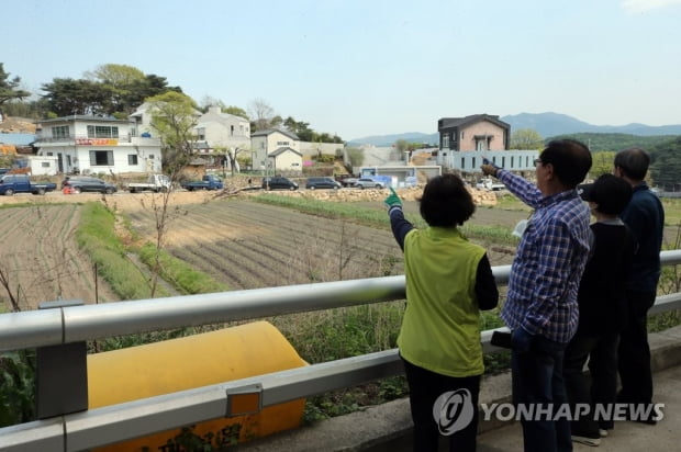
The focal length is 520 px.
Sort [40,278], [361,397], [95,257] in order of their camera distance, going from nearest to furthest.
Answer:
[361,397], [40,278], [95,257]

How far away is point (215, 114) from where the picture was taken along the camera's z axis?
258 feet

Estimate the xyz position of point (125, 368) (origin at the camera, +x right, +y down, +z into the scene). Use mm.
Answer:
(-879, 582, 2117)

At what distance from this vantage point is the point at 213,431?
220cm

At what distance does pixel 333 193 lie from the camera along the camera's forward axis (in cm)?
5072

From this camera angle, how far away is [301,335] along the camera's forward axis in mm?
3535

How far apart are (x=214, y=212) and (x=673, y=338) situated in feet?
105

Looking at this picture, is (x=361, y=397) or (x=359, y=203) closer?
(x=361, y=397)

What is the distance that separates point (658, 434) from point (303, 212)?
32013 mm

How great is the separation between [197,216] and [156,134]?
38.2 metres

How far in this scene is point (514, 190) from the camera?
317 centimetres

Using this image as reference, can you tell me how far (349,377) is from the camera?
2.42m

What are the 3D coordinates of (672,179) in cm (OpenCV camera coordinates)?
(685, -96, 1066)

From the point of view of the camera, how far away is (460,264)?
7.14 feet

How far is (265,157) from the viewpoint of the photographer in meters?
77.1

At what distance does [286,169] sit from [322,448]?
240ft

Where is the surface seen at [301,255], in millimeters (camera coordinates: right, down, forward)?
(-497, 371, 6598)

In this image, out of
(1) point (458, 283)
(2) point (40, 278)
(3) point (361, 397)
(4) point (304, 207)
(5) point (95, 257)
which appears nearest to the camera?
(1) point (458, 283)

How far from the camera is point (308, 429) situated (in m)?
2.48

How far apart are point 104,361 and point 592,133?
68.2ft

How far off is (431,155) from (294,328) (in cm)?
6429

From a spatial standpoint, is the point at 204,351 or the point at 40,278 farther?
the point at 40,278

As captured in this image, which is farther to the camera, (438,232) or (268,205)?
(268,205)
